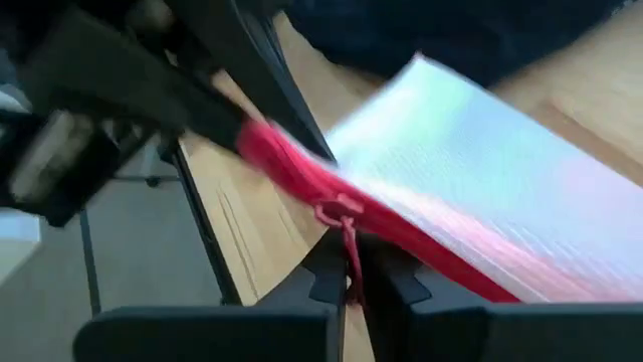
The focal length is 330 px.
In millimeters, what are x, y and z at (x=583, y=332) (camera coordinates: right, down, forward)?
(29, 16, 35)

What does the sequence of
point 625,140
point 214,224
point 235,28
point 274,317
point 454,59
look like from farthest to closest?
point 214,224
point 454,59
point 625,140
point 235,28
point 274,317

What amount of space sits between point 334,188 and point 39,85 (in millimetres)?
94

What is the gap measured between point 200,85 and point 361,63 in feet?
1.005

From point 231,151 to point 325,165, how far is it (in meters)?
0.028

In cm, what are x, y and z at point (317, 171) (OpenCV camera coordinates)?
(-0.1, -0.3, 9.1)

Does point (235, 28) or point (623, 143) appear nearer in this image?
point (235, 28)

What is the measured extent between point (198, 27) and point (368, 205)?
0.227 feet

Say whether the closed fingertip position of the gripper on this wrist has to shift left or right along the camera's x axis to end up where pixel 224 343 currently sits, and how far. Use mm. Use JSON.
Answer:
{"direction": "left", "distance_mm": 21}

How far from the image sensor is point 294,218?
1.172ft

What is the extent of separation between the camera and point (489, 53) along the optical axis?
0.289 m

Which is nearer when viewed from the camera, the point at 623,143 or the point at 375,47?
the point at 623,143

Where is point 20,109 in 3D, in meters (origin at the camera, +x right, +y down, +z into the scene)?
(-0.107, -0.026, 0.115)

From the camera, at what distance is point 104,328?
35 mm

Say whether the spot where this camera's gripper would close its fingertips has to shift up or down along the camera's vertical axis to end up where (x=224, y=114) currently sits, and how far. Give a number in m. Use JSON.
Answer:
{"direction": "up", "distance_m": 0.038}

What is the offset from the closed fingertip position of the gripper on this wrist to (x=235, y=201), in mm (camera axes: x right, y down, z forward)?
(-117, 5, 296)

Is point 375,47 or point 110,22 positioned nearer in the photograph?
point 110,22

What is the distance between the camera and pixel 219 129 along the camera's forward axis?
96 mm

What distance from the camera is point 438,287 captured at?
0.064 meters

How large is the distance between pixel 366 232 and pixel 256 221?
0.300m

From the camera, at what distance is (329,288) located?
0.063 metres

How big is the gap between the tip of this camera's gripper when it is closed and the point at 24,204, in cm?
13.0

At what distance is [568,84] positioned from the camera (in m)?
0.275

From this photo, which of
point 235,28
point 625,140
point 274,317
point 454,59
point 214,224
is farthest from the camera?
point 214,224

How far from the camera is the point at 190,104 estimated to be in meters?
0.096

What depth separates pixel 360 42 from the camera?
0.353 m
